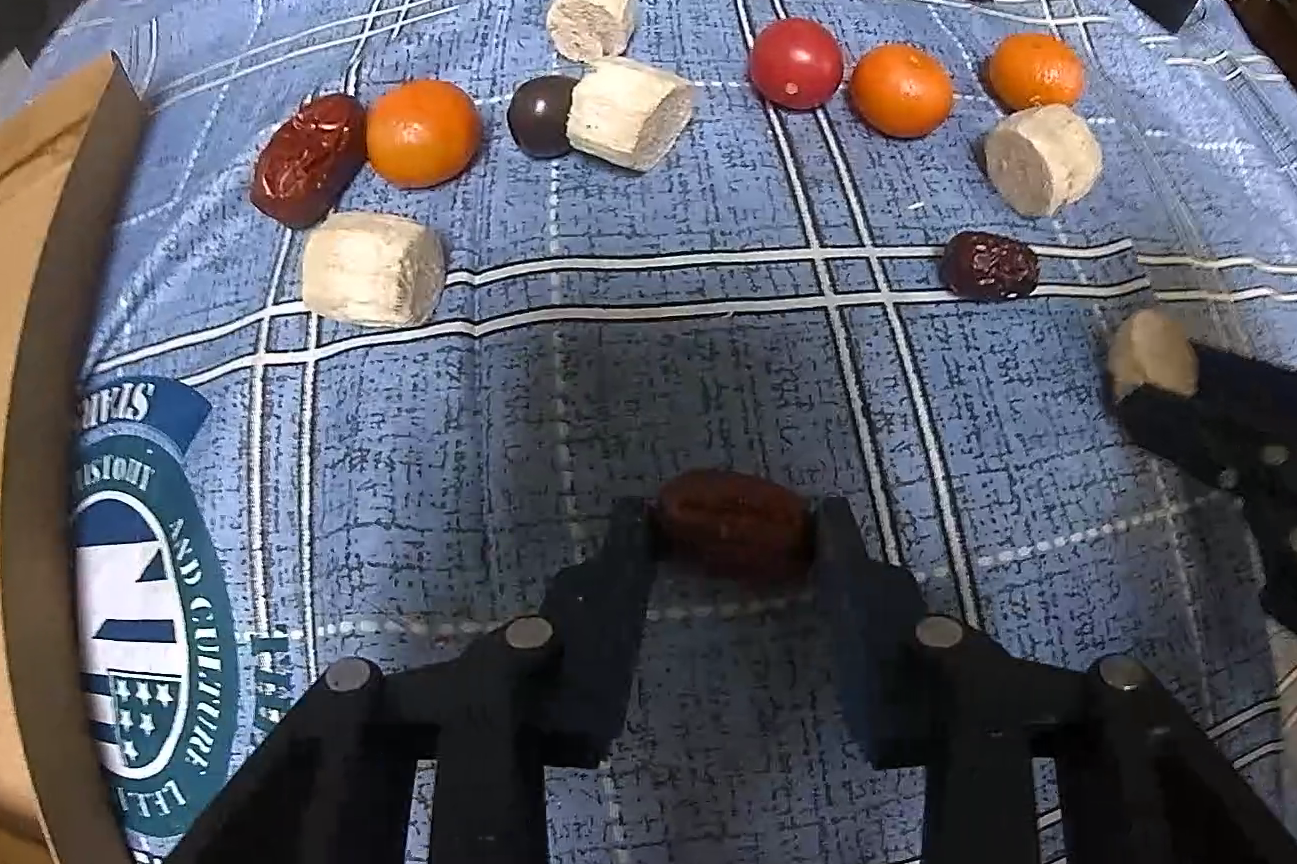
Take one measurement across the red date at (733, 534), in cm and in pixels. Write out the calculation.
True size ≈ 2.1 cm
Edges: (724, 577), (747, 474)
Size in the image = √((747 - 724)² + (577 - 474)²) = 106 px
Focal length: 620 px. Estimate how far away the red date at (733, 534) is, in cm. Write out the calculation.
Distance from the camera = focal length · true size / size in the image = 620 · 2.1 / 106 = 12.3 cm
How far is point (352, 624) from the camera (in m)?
0.106
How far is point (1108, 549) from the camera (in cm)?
13.3
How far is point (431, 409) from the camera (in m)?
0.130
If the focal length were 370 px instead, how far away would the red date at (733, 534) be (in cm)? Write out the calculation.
Distance from the camera = focal length · true size / size in the image = 370 · 2.1 / 106 = 7.3 cm
